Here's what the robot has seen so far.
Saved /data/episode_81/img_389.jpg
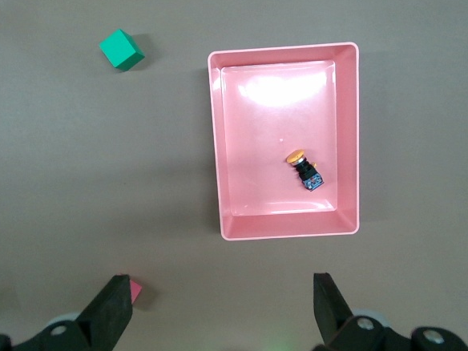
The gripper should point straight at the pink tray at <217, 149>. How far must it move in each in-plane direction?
Left 3 centimetres, up 4 centimetres
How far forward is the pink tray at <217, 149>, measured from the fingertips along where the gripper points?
Approx. 37 centimetres
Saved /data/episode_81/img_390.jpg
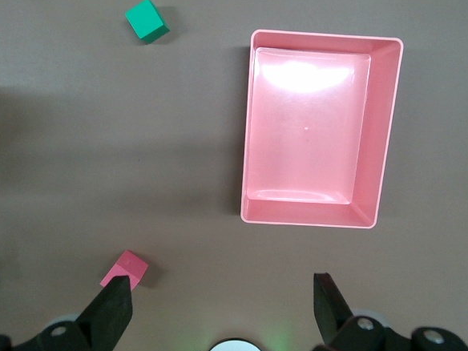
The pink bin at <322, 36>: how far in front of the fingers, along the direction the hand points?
Approx. 34 centimetres
